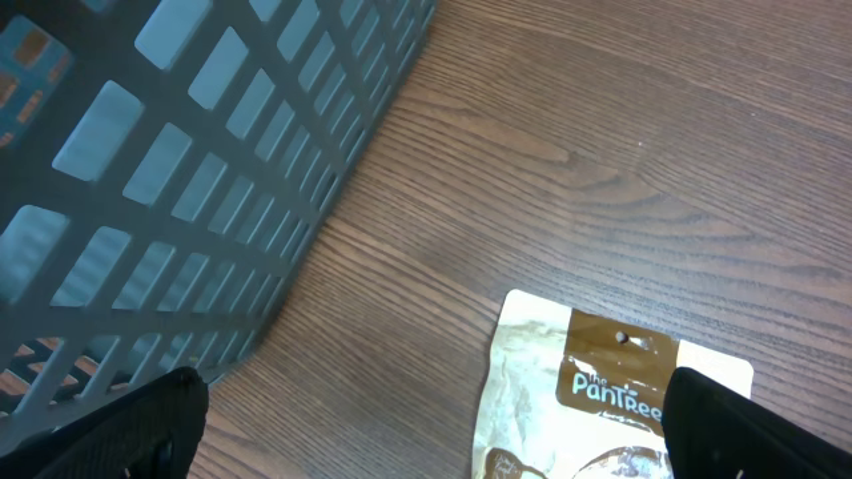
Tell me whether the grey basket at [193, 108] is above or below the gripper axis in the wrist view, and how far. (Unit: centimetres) up by 5.0 cm
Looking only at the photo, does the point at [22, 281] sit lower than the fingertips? no
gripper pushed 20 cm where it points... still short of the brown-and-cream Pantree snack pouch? no
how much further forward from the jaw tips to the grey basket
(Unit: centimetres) 7.3 cm
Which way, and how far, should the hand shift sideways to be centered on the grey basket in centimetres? left by 7.5 cm
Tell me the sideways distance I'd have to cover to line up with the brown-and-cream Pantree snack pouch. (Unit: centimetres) right by 9.4 cm
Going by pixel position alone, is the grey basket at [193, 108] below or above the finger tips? above
